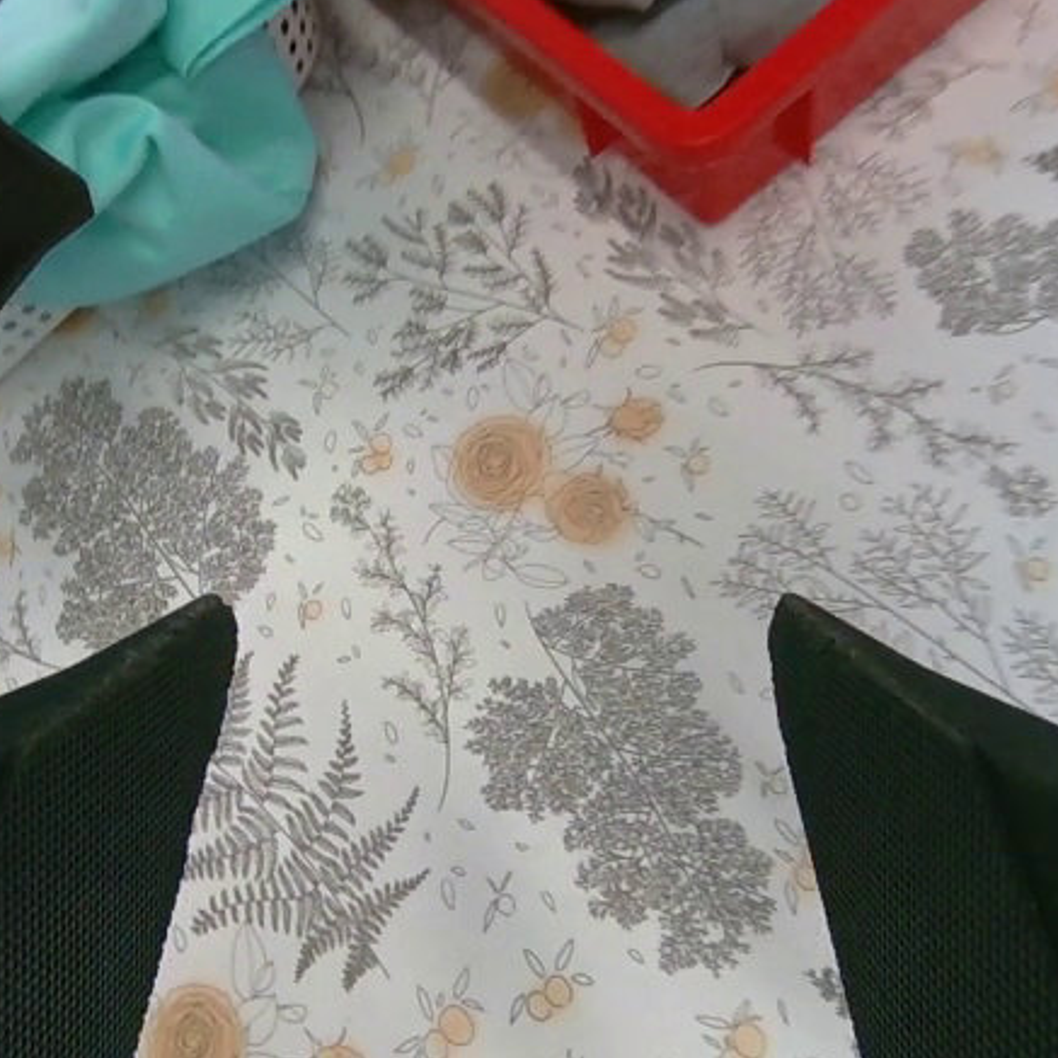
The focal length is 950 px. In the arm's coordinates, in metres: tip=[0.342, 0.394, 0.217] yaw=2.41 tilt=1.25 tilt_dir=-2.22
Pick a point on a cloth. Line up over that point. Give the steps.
Cloth: at (136, 71)
Going straight down, the gripper lands at: (651, 748)
Gap right in the picture ~ -0.164 m
Gap up in the picture ~ 0.235 m
Picture right, in the arm's axes = (cos(yaw), sin(yaw)) = (cos(2.41), sin(2.41)) = (-0.744, 0.668)
Picture up, in the arm's axes = (-sin(yaw), cos(yaw)) = (-0.668, -0.744)
Move = gap right * picture right + gap up * picture up = -0.164 * (-0.744, 0.668) + 0.235 * (-0.668, -0.744) = (-0.035, -0.284) m
Target = tip + move = (0.342, 0.394) + (-0.035, -0.284) = (0.307, 0.110) m
Length of the move = sqrt((-0.035)**2 + (-0.284)**2) = 0.286 m
Already lined up (within 0.02 m)? 0.286 >= 0.02, so no
